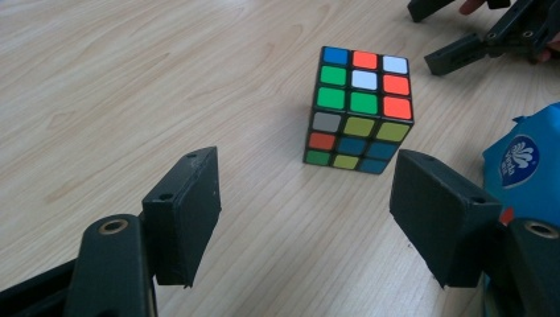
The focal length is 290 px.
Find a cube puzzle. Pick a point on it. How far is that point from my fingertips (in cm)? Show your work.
Where the fingertips would meet: at (304, 177), depth ≈ 11.4 cm
Cube puzzle: at (362, 115), depth ≈ 15.5 cm
Forward = object depth - fingertip depth = 15.5 - 11.4 = 4.1 cm
Right of the fingertips ≈ 3.5 cm
Down from the fingertips ≈ -3.1 cm
Straight-line distance = √(forward² + right² + down²) = √(4.1² + 3.5² + (-3.1)²) = 6.2 cm
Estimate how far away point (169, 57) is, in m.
0.26
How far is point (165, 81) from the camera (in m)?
0.24
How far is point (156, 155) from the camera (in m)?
0.20
